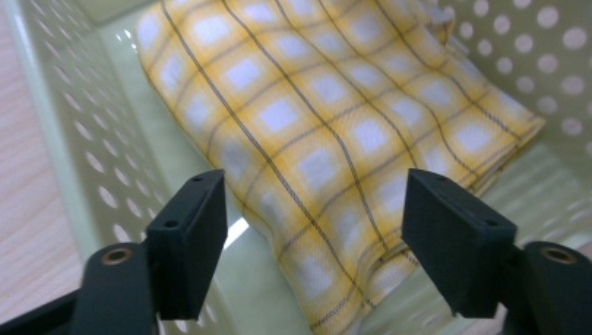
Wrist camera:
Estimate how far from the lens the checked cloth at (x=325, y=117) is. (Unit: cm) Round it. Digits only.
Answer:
14
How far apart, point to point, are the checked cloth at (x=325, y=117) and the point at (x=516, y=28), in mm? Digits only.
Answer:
111
